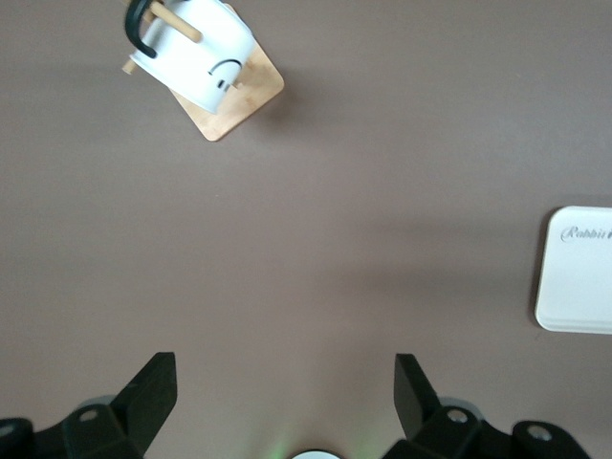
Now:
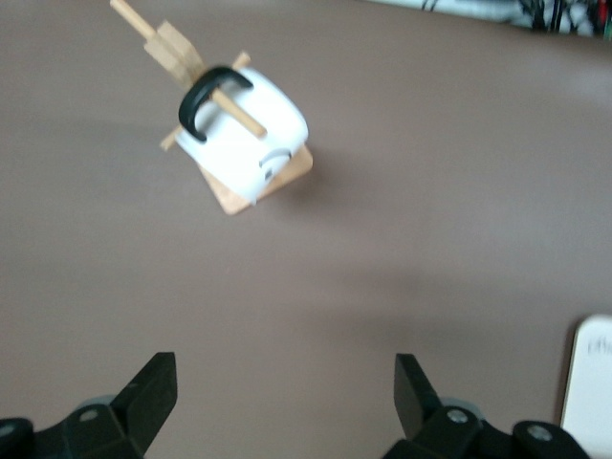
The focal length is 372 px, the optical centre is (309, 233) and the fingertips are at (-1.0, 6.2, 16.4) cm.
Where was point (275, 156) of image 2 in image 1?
[222, 63]
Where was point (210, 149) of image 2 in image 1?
[163, 64]
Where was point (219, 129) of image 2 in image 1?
[167, 43]
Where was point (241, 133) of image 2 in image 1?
[185, 43]
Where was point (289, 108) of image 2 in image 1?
[228, 15]
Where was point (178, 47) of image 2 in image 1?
out of view
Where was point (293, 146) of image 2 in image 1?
[241, 54]
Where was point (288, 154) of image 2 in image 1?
[235, 61]
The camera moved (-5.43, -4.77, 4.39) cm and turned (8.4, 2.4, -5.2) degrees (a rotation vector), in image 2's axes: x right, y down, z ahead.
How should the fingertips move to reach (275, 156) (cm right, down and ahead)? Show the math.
Same point in image 1: (222, 63)
Lens distortion: small
With the camera's turn undone = (222, 63) rotated by (-8.4, -2.4, 5.2) degrees = (223, 117)
Shift in x = 223 - 275 = -52 px
Pixels from centre = 223 - 309 = -86 px
Depth = (focal length × move right - pixels from centre × move ahead) / shift = (372 × (-5.43) - (-86) × 4.39) / (-52) = (-2019.96 - (-377.54)) / (-52) = -1642.42 / (-52) = 31.6 cm
Right of the camera = (x - centre x) × depth / focal length = (275 - 309) × 31.6 / 372 = -2.9 cm
Down from the camera = (y - centre y) × depth / focal length = (156 - 233) × 31.6 / 372 = -6.5 cm
From the fingertips = (right, down, depth) - fingertips = (-2.9, -6.5, 31.6) - (-1.0, 6.2, 16.4) = (-1.9, -12.7, 15.2) cm
Is that point where the fingertips would close? no
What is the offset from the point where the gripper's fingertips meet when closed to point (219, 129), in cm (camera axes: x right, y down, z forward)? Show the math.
Same point in image 1: (167, 43)
Lens distortion: small
With the camera's turn undone = (167, 43) rotated by (-8.4, -2.4, 5.2) degrees = (173, 93)
Shift in x = 173 - 219 = -46 px
Pixels from centre = 173 - 309 = -136 px
Depth = (focal length × move right - pixels from centre × move ahead) / shift = (372 × (-5.43) - (-136) × 4.39) / (-46) = (-2019.96 - (-597.04)) / (-46) = -1422.92 / (-46) = 30.9 cm
Right of the camera = (x - centre x) × depth / focal length = (219 - 309) × 30.9 / 372 = -7.5 cm
Down from the camera = (y - centre y) × depth / focal length = (129 - 233) × 30.9 / 372 = -8.6 cm
From the fingertips = (right, down, depth) - fingertips = (-7.5, -8.6, 30.9) - (-1.0, 6.2, 16.4) = (-6.5, -14.8, 14.5) cm
Is that point where the fingertips would close? no
